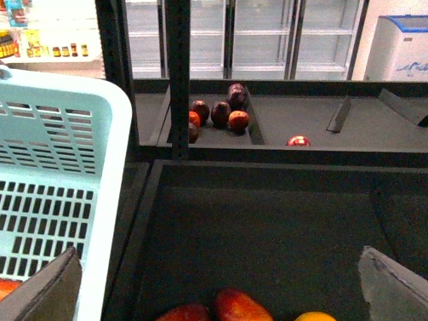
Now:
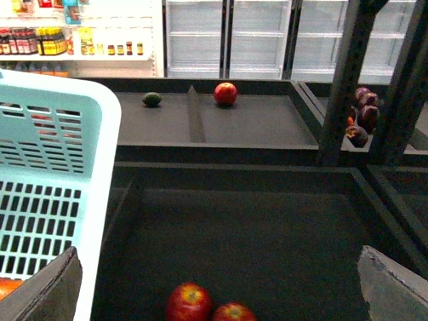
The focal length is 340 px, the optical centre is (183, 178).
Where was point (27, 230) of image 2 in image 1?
[39, 232]
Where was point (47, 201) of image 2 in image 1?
[59, 202]
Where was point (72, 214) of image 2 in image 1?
[84, 216]
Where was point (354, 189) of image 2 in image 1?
[369, 187]
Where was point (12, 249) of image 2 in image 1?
[24, 252]
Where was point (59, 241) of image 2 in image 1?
[71, 243]
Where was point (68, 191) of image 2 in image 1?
[80, 192]
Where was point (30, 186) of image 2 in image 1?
[42, 187]
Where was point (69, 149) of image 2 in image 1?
[80, 149]
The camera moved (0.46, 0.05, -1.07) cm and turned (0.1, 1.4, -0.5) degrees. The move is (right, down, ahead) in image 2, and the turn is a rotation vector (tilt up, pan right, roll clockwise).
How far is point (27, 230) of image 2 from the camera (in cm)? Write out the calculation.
Match in image 1: (39, 232)
Lens distortion: small
Corrected for the turn = (39, 232) rotated by (-0.1, -1.4, 0.5) degrees = (29, 232)
Parallax in x = 29 − 27 = 2 px, too small to triangulate
Depth ≈ 46.1 cm
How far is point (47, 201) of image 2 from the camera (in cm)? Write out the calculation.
Match in image 1: (59, 202)
Lens distortion: small
Corrected for the turn = (59, 202) rotated by (-0.1, -1.4, 0.5) degrees = (49, 202)
Parallax in x = 49 − 47 = 2 px, too small to triangulate
Depth ≈ 48.0 cm
